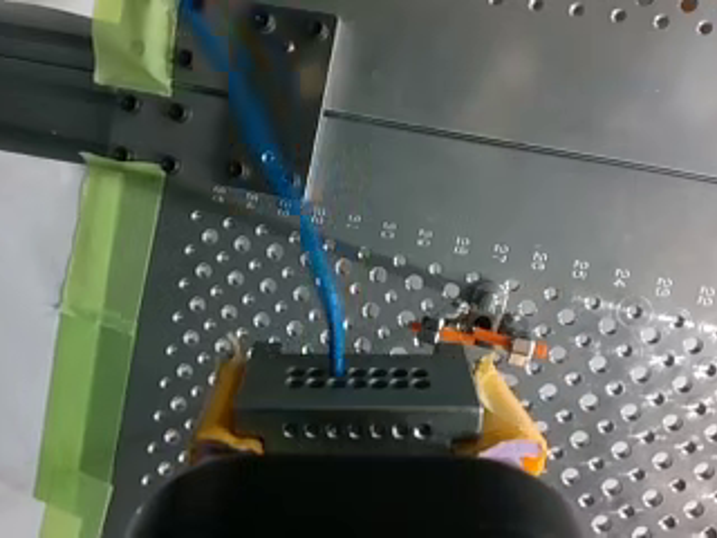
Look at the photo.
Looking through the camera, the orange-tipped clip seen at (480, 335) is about 19.8 cm away.
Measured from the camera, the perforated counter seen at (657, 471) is 34.1 cm away.
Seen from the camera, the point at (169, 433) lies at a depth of 39.5 cm.
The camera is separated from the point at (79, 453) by 40.7 cm.
